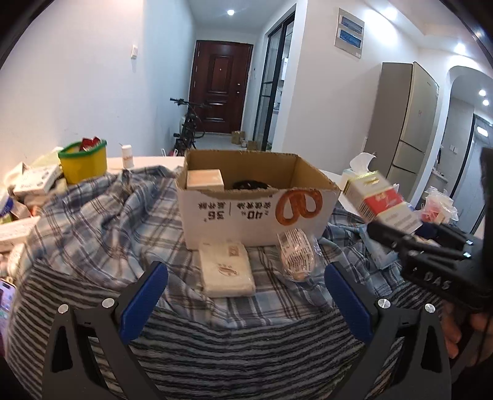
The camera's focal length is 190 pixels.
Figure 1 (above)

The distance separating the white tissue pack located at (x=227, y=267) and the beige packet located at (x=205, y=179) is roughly 12 cm.
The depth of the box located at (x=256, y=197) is 22 cm.
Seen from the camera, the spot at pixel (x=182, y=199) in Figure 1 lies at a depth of 20 cm.
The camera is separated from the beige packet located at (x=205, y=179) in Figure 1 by 26 cm.
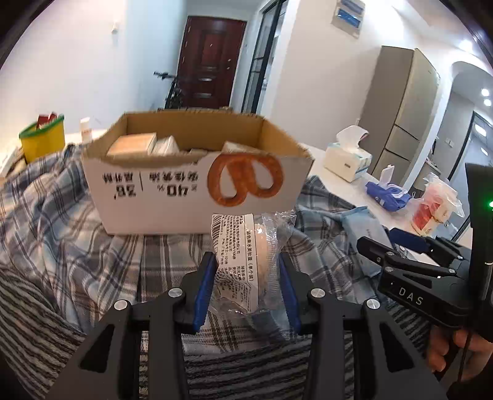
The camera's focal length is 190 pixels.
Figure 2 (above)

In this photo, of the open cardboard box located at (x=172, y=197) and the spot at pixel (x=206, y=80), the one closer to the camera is the open cardboard box located at (x=172, y=197).
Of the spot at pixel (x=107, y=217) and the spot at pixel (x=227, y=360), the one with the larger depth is the spot at pixel (x=107, y=217).
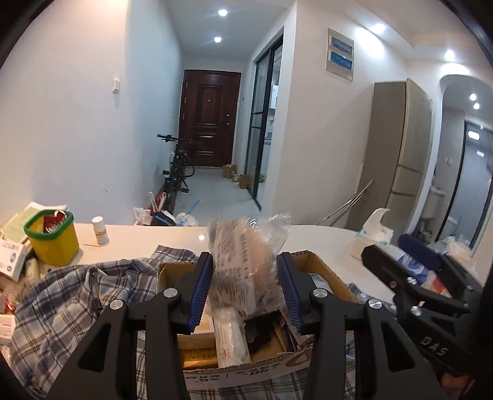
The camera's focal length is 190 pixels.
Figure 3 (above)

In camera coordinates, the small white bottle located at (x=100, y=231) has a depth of 34 cm.
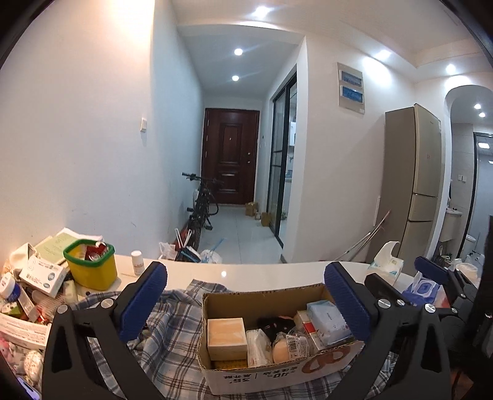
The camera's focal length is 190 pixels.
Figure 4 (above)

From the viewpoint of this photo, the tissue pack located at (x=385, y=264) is 40 cm away.
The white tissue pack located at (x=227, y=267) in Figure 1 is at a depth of 21 cm.
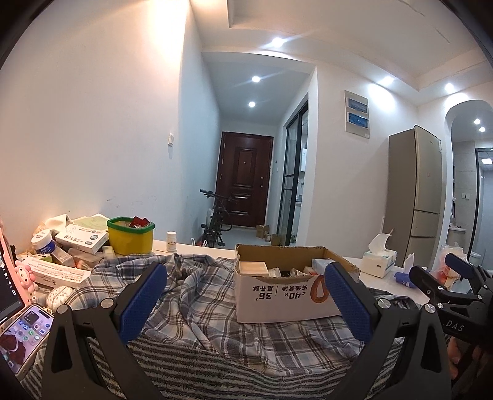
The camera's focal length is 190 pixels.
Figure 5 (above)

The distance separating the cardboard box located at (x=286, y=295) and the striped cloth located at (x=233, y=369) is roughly 15 cm.
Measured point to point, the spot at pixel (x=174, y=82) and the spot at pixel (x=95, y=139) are 90 cm apart.
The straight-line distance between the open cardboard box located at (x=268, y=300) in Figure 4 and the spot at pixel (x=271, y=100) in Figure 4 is 336 cm.
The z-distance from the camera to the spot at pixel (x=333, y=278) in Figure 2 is 16 cm.
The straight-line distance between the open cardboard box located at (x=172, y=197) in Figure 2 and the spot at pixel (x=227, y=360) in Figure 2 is 14 cm.
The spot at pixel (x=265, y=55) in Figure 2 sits 185 cm from the camera.
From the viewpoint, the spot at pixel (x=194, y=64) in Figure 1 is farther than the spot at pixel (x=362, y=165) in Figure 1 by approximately 251 cm.
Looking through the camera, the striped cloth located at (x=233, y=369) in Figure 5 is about 13 cm away.
